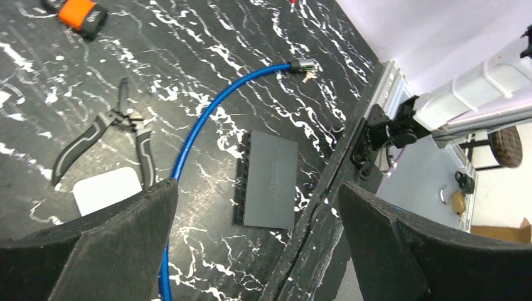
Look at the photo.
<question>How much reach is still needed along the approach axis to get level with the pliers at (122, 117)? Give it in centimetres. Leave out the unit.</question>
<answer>19.2</answer>
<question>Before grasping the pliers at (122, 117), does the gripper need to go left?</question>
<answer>Yes</answer>
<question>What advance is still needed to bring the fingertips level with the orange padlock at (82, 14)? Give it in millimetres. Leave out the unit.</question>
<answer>281</answer>
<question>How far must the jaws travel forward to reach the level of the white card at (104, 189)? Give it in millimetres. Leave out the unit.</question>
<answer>93</answer>
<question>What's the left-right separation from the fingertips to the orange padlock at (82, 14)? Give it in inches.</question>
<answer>9.1 left</answer>
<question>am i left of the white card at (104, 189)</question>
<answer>No</answer>
